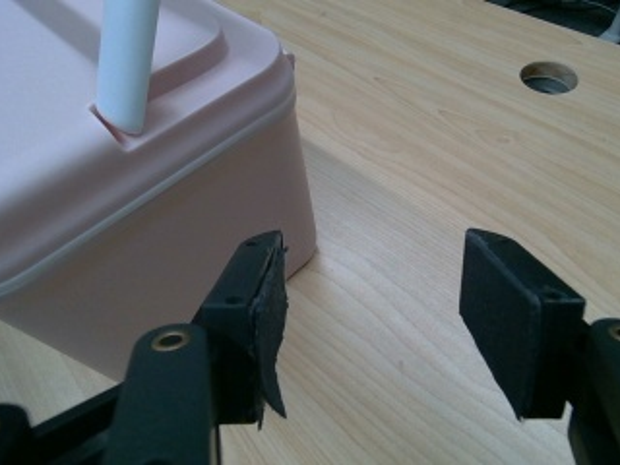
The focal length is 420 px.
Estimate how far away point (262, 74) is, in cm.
17.5
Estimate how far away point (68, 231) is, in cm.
14.6
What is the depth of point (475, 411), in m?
0.23
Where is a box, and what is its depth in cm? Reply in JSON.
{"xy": [93, 217], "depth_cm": 15.0}
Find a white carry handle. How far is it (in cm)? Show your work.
Pixel: (128, 74)
Edges: (100, 63), (150, 67)
Apparent size = √((150 − 100)² + (67 − 63)²) = 50 px
Physical size ≈ 1.6 cm
Depth = focal length × physical size / apparent size = 420 × 1.6 / 50 = 13.4 cm
